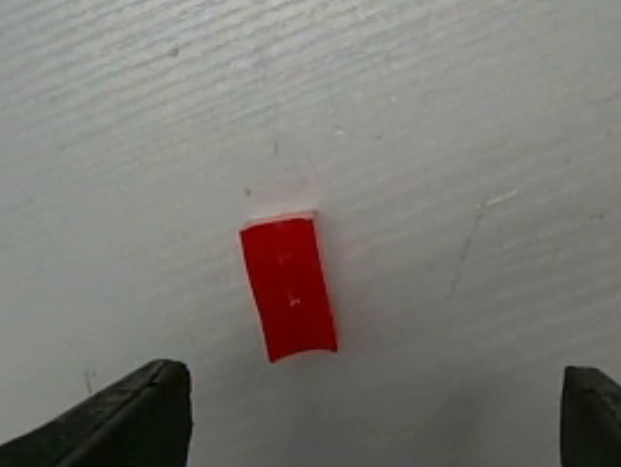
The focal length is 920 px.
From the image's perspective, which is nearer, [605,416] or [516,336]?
[605,416]

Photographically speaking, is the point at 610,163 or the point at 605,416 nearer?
the point at 605,416

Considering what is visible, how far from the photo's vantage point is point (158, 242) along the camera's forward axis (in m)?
0.213

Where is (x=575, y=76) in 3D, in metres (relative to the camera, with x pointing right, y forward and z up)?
(0.060, 0.205, 0.035)

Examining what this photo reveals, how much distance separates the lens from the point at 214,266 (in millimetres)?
213

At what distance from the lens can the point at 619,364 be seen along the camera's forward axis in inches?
8.34

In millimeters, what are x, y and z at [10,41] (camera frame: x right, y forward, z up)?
(-65, 210, 42)

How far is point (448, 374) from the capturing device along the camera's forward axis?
21.4 cm

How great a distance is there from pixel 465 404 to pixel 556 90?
0.249 ft

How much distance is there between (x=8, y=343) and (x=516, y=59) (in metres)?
0.133

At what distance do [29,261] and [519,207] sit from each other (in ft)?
0.367

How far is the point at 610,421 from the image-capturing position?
110 mm

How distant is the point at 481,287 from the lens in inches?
8.32

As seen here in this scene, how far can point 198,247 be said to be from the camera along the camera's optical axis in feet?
0.699

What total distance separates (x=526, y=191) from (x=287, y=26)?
6.5 cm

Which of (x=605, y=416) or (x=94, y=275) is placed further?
(x=94, y=275)

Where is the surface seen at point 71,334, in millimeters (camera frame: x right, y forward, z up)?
(-54, 217, -23)

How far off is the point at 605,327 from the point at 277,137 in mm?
88

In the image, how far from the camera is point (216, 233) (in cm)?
21.3

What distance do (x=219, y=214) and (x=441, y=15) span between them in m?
0.067

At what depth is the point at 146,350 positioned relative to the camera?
0.710ft
